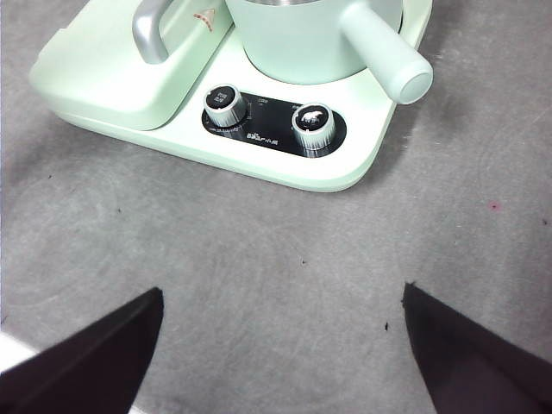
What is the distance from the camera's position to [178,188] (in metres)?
0.39

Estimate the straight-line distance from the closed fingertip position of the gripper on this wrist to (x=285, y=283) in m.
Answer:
0.20

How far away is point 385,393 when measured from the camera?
0.28m

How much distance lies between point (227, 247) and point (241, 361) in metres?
0.10

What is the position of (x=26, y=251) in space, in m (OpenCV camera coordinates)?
(-0.259, 0.046, 0.395)

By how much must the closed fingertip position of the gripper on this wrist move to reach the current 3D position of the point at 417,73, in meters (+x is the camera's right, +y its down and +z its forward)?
(0.084, -0.113, 0.122)

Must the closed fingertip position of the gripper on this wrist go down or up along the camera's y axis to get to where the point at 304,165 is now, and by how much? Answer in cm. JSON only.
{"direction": "up", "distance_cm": 6.2}

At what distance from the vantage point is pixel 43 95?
15.15 inches

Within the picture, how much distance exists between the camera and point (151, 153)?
421 mm

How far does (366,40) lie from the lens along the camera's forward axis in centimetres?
27.3

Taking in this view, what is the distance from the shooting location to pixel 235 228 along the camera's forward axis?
1.177 ft

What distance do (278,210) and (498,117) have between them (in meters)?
0.22

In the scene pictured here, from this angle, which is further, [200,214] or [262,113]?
[200,214]

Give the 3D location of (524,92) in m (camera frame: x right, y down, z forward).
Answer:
(0.223, -0.105, 0.361)

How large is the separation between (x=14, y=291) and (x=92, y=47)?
0.816 feet

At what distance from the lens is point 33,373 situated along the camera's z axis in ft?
0.25

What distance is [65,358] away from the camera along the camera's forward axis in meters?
0.08

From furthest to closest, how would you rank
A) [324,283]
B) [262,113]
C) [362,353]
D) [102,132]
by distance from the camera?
1. [102,132]
2. [262,113]
3. [324,283]
4. [362,353]

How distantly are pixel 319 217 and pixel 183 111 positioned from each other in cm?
16.1

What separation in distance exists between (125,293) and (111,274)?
1.02 inches

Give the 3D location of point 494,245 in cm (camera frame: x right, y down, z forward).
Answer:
(16.5, 3.1, 30.5)

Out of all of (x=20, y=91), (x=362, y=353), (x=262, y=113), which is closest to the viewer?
(x=362, y=353)

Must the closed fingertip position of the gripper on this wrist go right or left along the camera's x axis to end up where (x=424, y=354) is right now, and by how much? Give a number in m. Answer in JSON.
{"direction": "right", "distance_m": 0.037}

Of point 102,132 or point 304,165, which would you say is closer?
point 304,165

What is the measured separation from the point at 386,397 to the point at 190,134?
26.4 centimetres

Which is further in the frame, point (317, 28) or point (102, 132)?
point (102, 132)

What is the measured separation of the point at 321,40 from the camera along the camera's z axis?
302 millimetres
